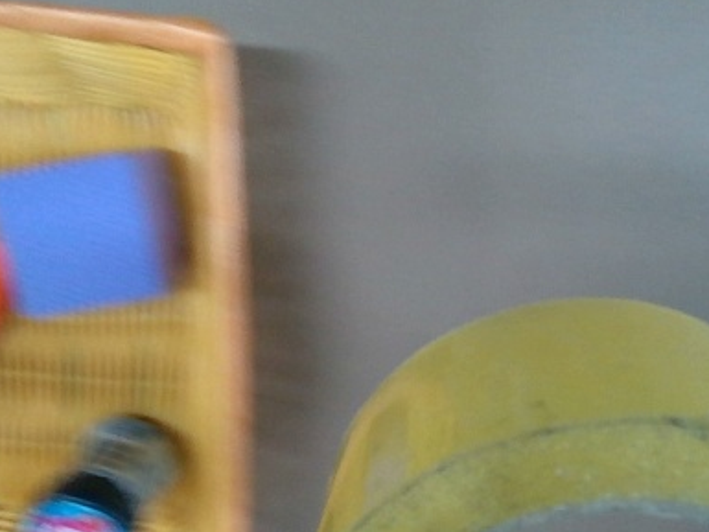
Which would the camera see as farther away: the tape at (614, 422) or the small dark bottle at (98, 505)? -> small dark bottle
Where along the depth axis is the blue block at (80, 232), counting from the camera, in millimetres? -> 302
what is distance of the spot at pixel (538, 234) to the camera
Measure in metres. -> 0.370
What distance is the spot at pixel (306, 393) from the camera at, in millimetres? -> 386
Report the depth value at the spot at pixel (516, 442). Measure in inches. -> 4.0
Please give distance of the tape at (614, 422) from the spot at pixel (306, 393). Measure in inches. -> 11.8
